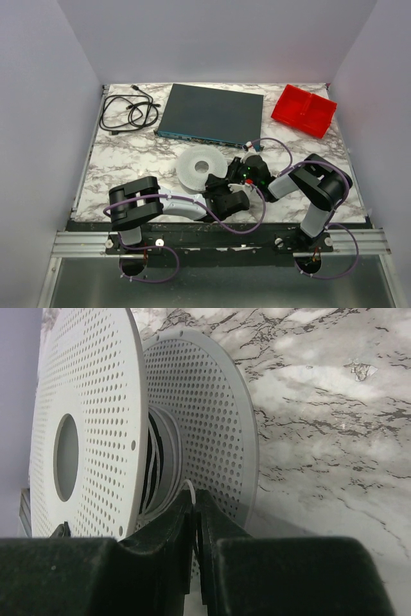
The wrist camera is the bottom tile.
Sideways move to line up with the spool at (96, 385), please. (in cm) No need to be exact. left 5 cm
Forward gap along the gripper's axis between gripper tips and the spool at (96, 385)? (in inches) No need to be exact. 1 in
